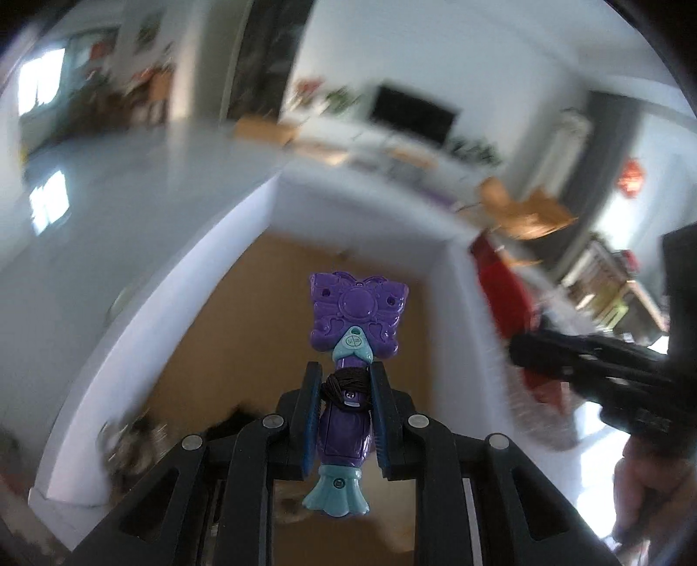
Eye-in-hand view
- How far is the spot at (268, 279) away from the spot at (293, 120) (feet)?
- It comes to 9.1 ft.
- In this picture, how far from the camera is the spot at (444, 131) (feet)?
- It's roughly 7.3 ft from the lens.
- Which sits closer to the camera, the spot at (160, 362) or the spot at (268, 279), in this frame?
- The spot at (160, 362).
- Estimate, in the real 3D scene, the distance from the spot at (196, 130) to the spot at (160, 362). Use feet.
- I'd say 10.7 ft.
